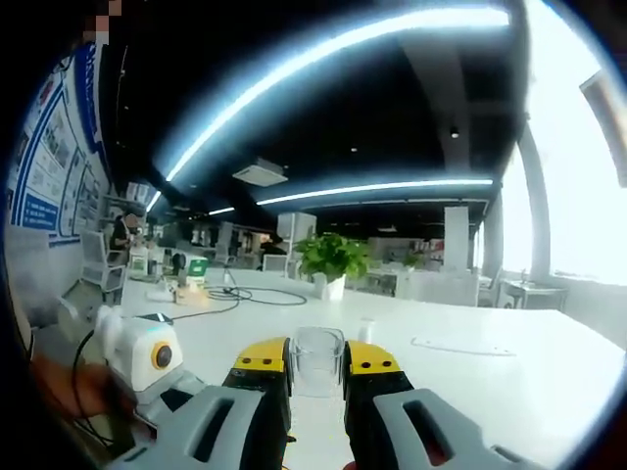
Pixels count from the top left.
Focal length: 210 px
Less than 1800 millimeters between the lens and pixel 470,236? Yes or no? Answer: no
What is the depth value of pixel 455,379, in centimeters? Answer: approx. 26 centimeters
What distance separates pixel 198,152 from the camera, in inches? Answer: approx. 125 inches
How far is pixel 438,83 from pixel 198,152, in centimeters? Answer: approx. 397 centimeters
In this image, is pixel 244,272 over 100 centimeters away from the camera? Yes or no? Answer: yes
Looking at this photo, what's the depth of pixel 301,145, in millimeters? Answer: approx. 3064 millimeters
